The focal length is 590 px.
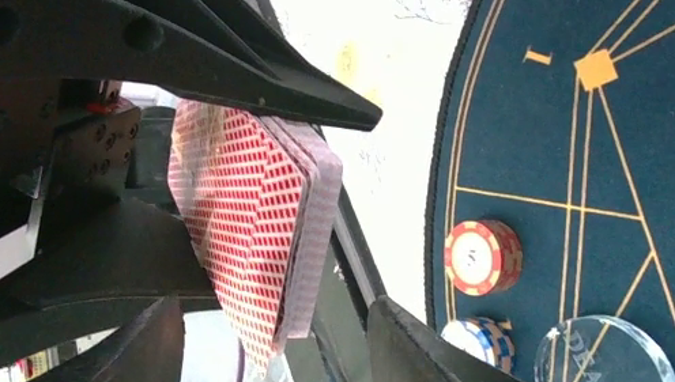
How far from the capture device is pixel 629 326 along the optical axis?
0.266 m

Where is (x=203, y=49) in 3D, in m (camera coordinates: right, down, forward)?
(-0.033, -0.034, 0.143)

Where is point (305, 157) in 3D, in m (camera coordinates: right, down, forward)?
(-0.008, -0.008, 0.148)

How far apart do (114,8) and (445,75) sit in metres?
0.262

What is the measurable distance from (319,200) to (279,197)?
11mm

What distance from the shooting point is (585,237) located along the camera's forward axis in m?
0.287

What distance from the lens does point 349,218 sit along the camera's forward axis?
45.4cm

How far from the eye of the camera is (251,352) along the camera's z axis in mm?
166

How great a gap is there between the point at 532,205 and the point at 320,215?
0.192 metres

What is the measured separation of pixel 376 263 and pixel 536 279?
13.9cm

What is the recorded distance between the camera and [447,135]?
1.187ft

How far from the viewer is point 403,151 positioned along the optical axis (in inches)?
15.81

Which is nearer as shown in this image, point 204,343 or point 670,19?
point 670,19

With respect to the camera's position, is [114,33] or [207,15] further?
[207,15]

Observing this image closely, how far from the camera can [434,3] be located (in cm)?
37.6

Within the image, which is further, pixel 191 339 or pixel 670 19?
pixel 191 339

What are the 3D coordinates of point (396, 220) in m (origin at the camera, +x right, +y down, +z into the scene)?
(0.039, 0.021, 0.406)

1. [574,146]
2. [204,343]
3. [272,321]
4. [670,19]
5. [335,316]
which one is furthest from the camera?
[204,343]

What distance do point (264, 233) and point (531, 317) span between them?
201 mm

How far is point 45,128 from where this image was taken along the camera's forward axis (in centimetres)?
15.7

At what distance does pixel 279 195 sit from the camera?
0.152 metres

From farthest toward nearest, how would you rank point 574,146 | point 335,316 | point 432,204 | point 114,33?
point 335,316, point 432,204, point 574,146, point 114,33

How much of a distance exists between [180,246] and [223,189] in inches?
1.46
